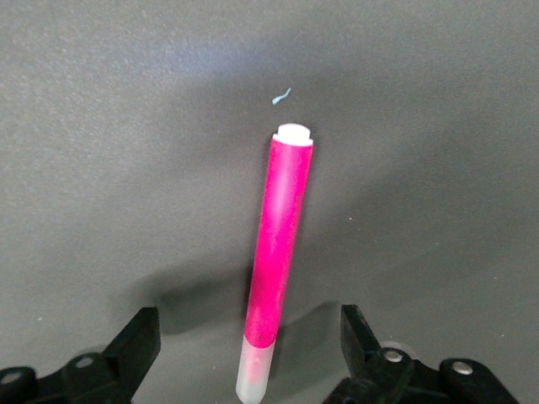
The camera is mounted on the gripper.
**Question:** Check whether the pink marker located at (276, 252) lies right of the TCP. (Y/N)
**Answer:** Y

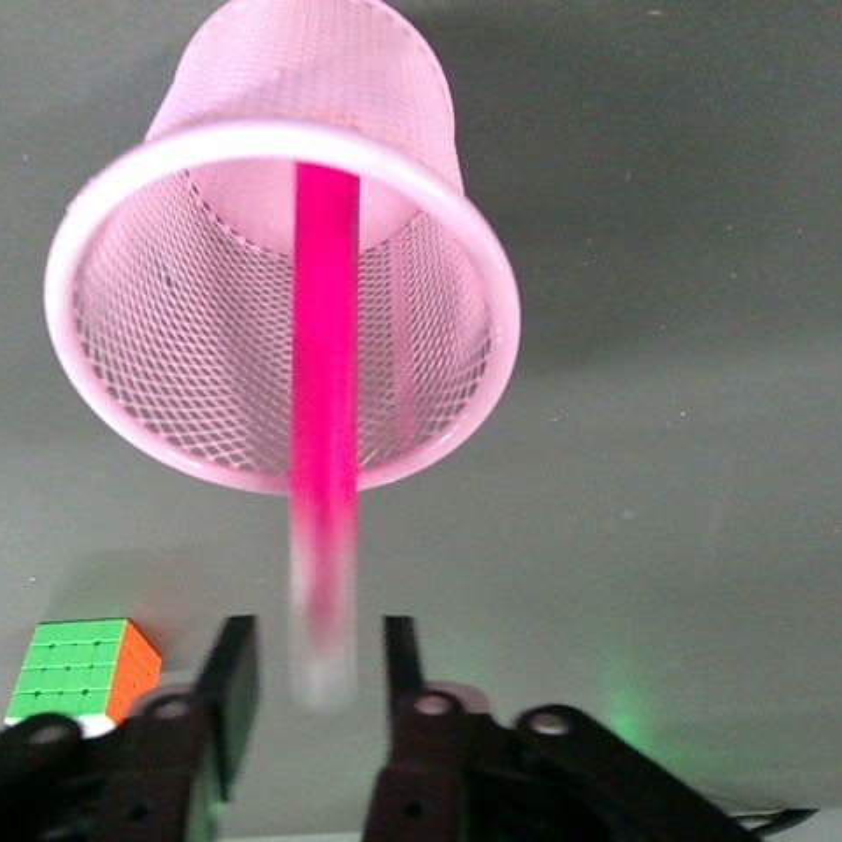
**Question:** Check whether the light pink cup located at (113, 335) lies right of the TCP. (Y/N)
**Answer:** N

